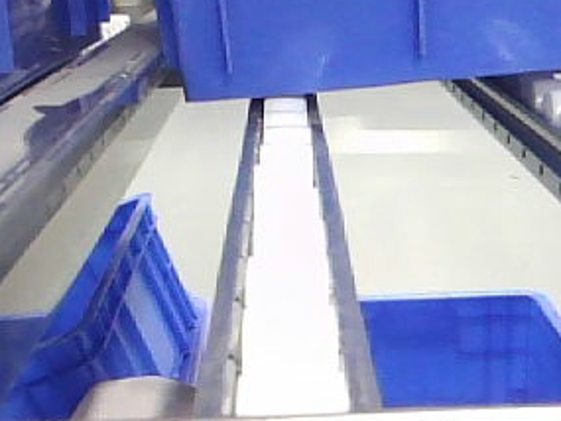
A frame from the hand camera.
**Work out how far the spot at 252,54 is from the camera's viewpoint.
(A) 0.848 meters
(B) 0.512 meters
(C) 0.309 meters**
B

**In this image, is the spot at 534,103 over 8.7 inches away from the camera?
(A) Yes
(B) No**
A

